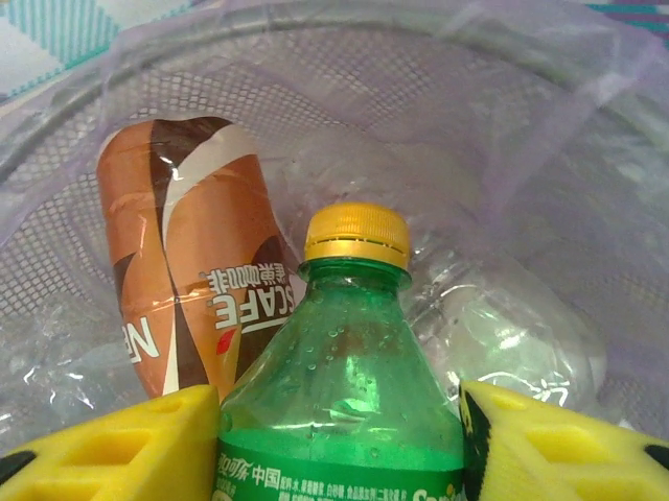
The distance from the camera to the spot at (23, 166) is 0.13 m.
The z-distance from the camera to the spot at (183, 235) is 0.12 m.
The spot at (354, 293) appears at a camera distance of 0.09 m.
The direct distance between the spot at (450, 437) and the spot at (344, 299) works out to 0.03 m.
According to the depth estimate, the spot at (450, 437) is 0.08 m from the camera.
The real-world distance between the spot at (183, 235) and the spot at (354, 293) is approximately 0.06 m.
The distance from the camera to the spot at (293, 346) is 0.08 m.
